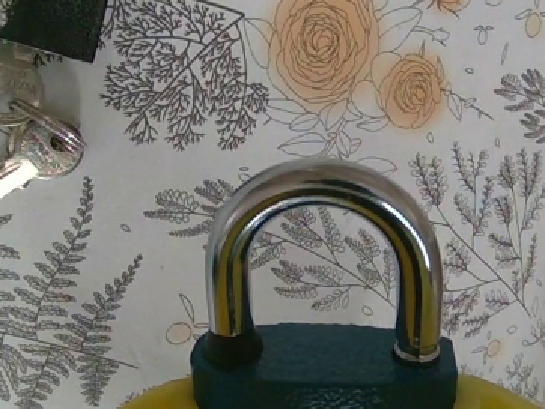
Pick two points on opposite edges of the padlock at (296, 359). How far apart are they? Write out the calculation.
Actual size ≈ 3.8 cm
Endpoints: (191, 359), (453, 359)
Size in the image = 453 − 191 = 262 px
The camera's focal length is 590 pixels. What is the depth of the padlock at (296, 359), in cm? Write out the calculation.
Distance = focal length × actual size / size in the image = 590 × 3.8 / 262 = 8.6 cm
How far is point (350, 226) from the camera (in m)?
0.213
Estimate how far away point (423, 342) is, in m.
0.082
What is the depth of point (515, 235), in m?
0.266
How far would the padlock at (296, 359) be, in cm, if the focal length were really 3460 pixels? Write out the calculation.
Distance = focal length × actual size / size in the image = 3460 × 3.8 / 262 = 50.2 cm
